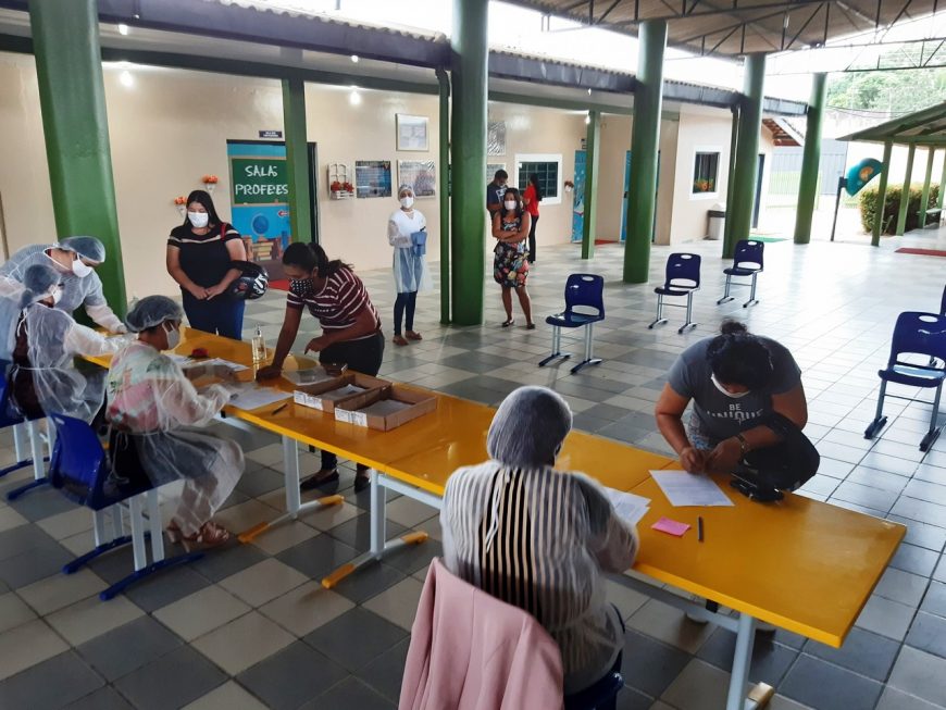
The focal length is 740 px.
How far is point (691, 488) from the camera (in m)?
2.789
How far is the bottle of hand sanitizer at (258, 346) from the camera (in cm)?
460.2
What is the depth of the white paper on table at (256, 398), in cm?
386.3
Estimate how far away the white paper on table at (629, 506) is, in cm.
265.0
